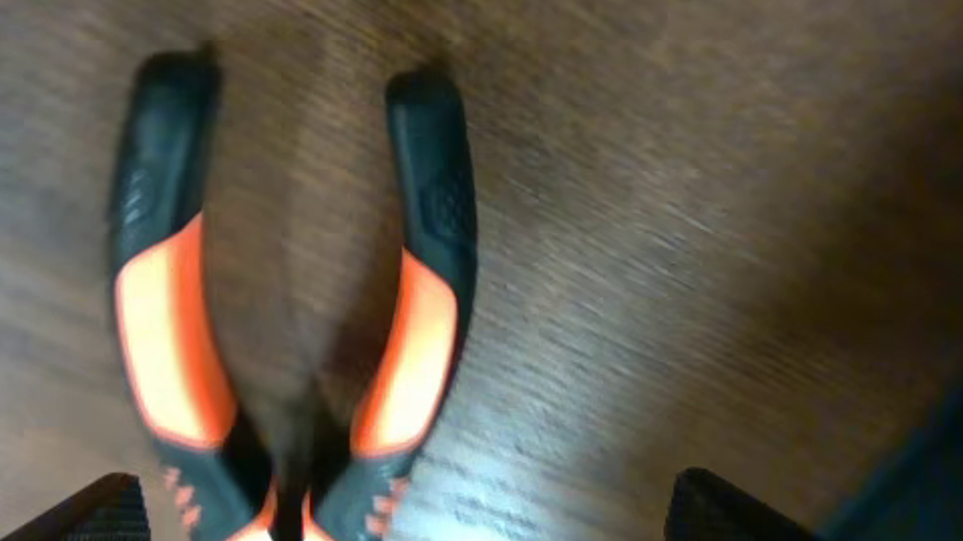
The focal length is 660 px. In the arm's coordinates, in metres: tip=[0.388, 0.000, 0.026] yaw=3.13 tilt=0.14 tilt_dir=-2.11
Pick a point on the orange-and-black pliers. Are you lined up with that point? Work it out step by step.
Orange-and-black pliers: at (216, 461)
Going straight down, the gripper lands at: (400, 441)
Offset right in the image ~ -0.031 m
Offset up in the image ~ -0.003 m
Image right, in the arm's axes = (cos(yaw), sin(yaw)) = (cos(3.13), sin(3.13)) = (-1.000, 0.012)
Image up, in the arm's axes = (-sin(yaw), cos(yaw)) = (-0.012, -1.000)
Move = offset right * image right + offset up * image up = -0.031 * (-1.000, 0.012) + (-0.003) * (-0.012, -1.000) = (0.031, 0.003) m
New position = tip + move = (0.388, 0.000) + (0.031, 0.003) = (0.419, 0.003) m
Distance to move = sqrt(0.031**2 + 0.003**2) = 0.031 m
Lined up (within 0.02 m)? 0.031 >= 0.02, so no
